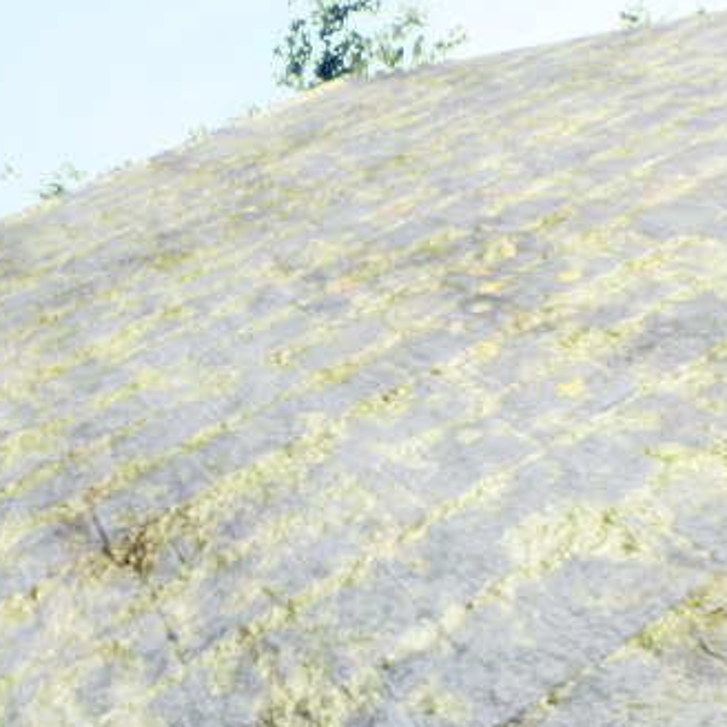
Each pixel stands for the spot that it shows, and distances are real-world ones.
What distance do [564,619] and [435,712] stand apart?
1.48 ft

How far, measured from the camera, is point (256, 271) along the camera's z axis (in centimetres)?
440

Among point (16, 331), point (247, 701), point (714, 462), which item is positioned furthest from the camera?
point (16, 331)

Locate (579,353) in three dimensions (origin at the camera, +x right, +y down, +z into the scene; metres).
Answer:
(0.85, -0.03, 3.07)

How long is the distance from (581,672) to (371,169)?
4.32m

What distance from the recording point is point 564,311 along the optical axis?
336cm

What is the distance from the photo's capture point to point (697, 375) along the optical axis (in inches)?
111

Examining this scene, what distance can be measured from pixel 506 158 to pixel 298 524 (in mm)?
3459

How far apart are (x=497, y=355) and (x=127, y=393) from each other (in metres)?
1.79

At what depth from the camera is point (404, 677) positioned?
6.33 feet

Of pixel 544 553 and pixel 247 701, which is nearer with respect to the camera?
pixel 247 701

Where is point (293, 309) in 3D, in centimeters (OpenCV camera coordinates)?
(-40, -29, 388)

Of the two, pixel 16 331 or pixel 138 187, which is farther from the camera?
pixel 138 187

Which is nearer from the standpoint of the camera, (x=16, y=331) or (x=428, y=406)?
(x=428, y=406)

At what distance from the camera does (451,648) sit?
199 centimetres

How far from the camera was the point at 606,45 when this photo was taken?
6929mm

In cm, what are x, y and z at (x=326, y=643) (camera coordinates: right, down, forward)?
(-11, 83, 205)

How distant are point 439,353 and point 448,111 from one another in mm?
3709

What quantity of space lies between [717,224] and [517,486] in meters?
2.01

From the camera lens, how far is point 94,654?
2125mm

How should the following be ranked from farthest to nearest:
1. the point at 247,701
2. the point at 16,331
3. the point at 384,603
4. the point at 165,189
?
1. the point at 165,189
2. the point at 16,331
3. the point at 384,603
4. the point at 247,701

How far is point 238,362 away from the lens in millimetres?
3516

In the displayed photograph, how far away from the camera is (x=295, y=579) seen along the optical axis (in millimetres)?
2274
